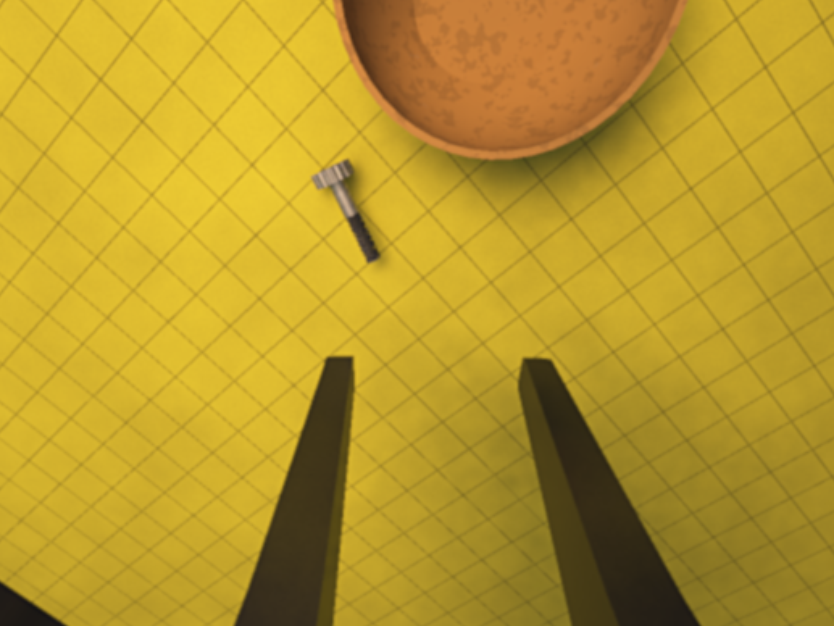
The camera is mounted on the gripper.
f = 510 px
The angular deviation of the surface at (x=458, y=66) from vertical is 89 deg.
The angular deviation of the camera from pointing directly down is 22 deg.
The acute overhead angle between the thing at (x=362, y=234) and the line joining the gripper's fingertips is 65 deg.
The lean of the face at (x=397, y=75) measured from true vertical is 33 deg.
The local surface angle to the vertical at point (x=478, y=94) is 48 deg.
